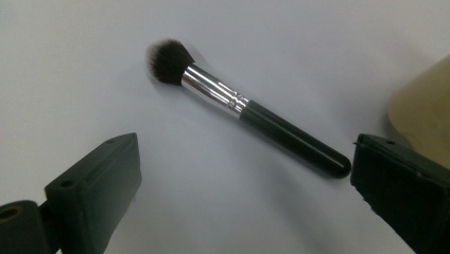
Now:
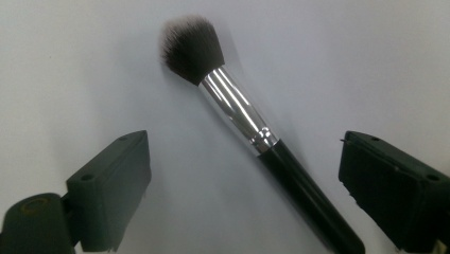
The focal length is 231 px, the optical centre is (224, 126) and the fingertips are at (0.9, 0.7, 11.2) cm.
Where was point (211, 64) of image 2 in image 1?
[185, 62]
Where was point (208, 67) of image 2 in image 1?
[183, 65]
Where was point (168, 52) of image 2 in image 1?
[153, 64]
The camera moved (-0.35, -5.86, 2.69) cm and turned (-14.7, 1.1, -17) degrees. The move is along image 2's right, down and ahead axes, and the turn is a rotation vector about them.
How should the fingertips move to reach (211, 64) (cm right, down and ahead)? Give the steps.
Match in image 1: (185, 62)
Lens distortion: small
With the camera's turn undone = (185, 62) rotated by (14.7, -1.1, 17) degrees = (208, -19)
Shift in y = -19 - 64 = -83 px
Pixels from centre = -19 - 126 = -145 px
Depth = (focal length · move down - pixels from centre · move ahead) / shift = (231 · (-5.86) - (-145) · 2.69) / (-83) = (-1353.66 - (-390.05)) / (-83) = -963.61 / (-83) = 11.6 cm
Right of the camera = (x - centre x) · depth / focal length = (211 - 224) · 11.6 / 231 = -0.7 cm
Down from the camera = (y - centre y) · depth / focal length = (64 - 126) · 11.6 / 231 = -3.1 cm
Offset = (right, down, depth) - fingertips = (-0.7, -3.1, 11.6) - (0.9, 0.7, 11.2) = (-1.6, -3.8, 0.4) cm
Would closing now pinch that exact spot? no
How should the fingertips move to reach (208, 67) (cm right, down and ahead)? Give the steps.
Match in image 1: (183, 65)
Lens distortion: small
With the camera's turn undone = (183, 65) rotated by (14.7, -1.1, 17) degrees = (205, -16)
Shift in y = -16 - 67 = -83 px
Pixels from centre = -16 - 126 = -142 px
Depth = (focal length · move down - pixels from centre · move ahead) / shift = (231 · (-5.86) - (-142) · 2.69) / (-83) = (-1353.66 - (-381.98)) / (-83) = -971.68 / (-83) = 11.7 cm
Right of the camera = (x - centre x) · depth / focal length = (208 - 224) · 11.7 / 231 = -0.8 cm
Down from the camera = (y - centre y) · depth / focal length = (67 - 126) · 11.7 / 231 = -3.0 cm
Offset = (right, down, depth) - fingertips = (-0.8, -3.0, 11.7) - (0.9, 0.7, 11.2) = (-1.7, -3.7, 0.5) cm
Would closing now pinch that exact spot? no
